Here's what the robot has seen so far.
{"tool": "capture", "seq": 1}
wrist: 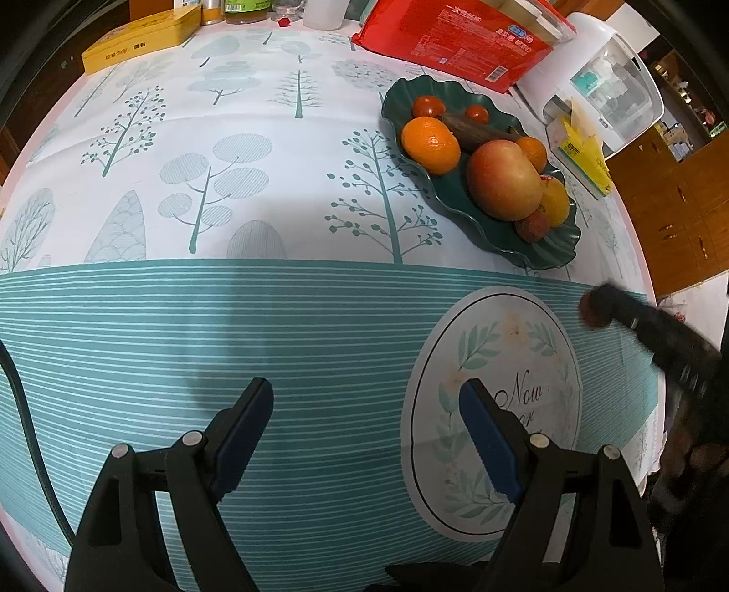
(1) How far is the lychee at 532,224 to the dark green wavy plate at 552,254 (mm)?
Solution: 44
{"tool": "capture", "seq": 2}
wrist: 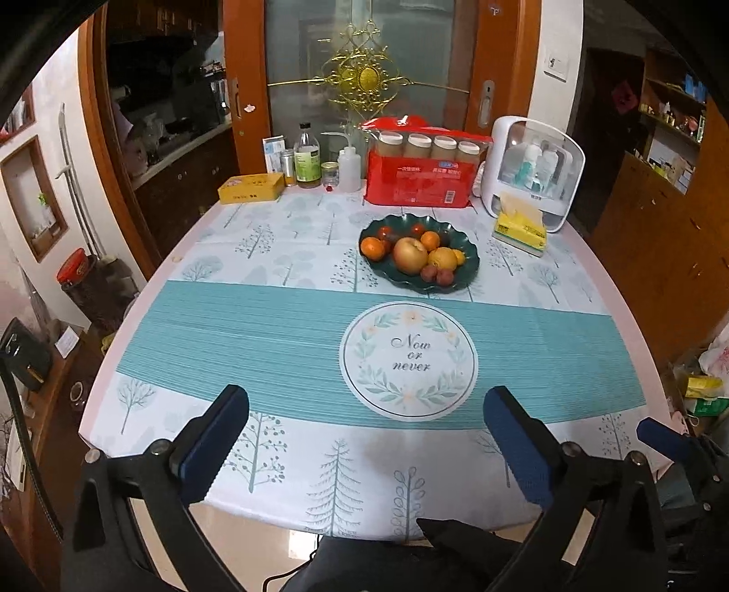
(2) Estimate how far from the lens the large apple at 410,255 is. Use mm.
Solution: 464
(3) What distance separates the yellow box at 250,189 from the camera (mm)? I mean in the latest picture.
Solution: 682
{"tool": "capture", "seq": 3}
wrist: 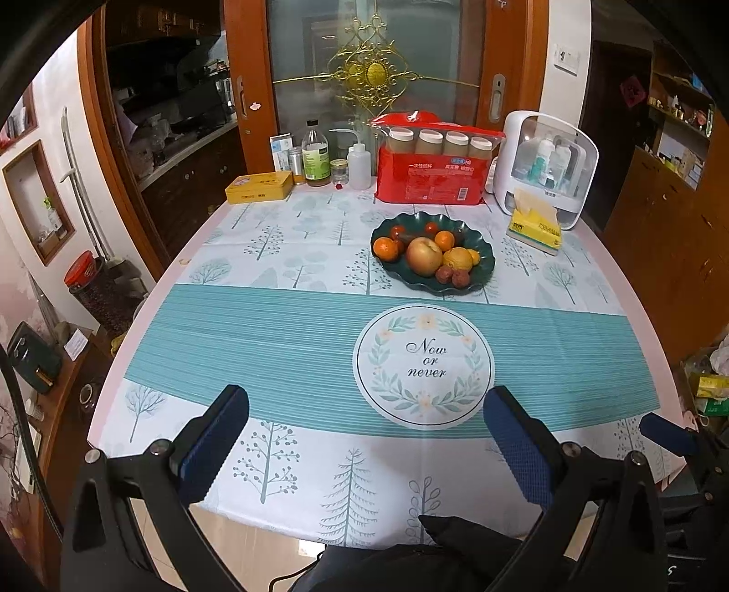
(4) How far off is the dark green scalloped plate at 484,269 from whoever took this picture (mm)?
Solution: 480
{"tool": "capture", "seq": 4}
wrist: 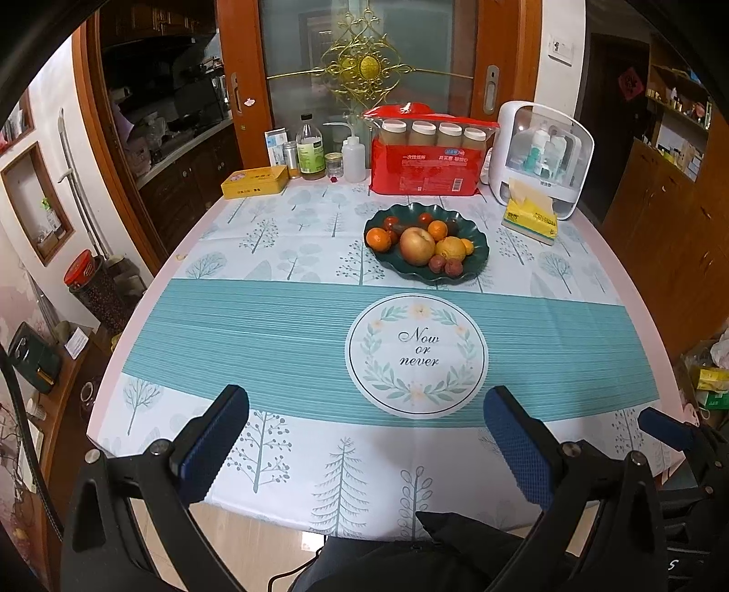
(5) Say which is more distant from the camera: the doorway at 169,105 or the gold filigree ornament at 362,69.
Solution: doorway
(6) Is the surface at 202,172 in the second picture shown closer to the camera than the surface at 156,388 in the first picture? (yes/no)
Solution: No.
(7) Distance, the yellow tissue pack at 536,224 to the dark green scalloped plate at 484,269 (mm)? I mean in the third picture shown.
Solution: 213
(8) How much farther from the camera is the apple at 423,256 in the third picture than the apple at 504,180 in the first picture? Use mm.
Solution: 280
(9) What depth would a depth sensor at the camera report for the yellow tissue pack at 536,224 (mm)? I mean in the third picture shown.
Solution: 530
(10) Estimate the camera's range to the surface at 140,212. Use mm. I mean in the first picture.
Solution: 132
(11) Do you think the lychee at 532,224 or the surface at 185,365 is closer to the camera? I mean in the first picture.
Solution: surface at 185,365
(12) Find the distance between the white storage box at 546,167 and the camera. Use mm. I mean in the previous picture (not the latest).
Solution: 554
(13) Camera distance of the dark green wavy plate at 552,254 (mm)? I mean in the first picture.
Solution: 211
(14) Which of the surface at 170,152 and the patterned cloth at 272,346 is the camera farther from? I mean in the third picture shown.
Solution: surface at 170,152
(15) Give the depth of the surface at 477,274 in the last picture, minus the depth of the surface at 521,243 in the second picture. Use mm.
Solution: -104
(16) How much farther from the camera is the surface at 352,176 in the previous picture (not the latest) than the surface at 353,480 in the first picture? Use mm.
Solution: 567
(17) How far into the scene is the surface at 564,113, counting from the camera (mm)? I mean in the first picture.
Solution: 307
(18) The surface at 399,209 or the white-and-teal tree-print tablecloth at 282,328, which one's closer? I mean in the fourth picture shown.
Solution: white-and-teal tree-print tablecloth at 282,328
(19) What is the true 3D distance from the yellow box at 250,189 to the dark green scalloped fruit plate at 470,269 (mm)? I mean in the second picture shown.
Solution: 599
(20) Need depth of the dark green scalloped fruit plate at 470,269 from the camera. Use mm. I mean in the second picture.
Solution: 500
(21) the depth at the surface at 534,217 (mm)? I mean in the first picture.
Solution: 192
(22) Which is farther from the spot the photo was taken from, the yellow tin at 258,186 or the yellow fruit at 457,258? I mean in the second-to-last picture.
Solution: yellow tin
